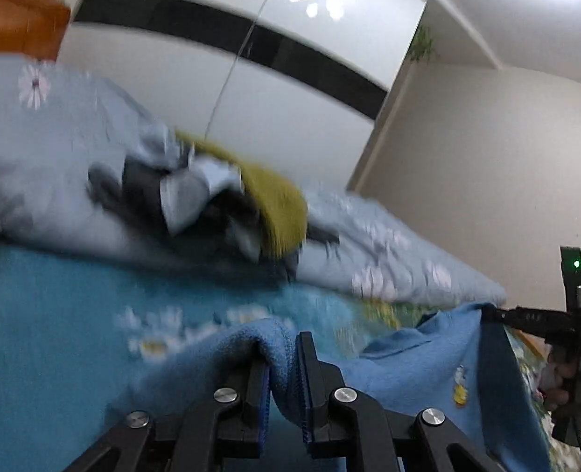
distance camera to point (496, 252) - 191.3 cm.
depth gap point (210, 100) vs point (63, 382) - 132.1 cm.
Distance (point (496, 252), point (176, 348)) - 244.2 cm.
viewer distance to point (135, 152) - 42.7 cm.
point (210, 100) distance from point (63, 382) - 163.3 cm.
real distance point (135, 152) to point (502, 227) - 249.2 cm.
larger camera distance point (397, 286) or point (176, 348) - Point (397, 286).
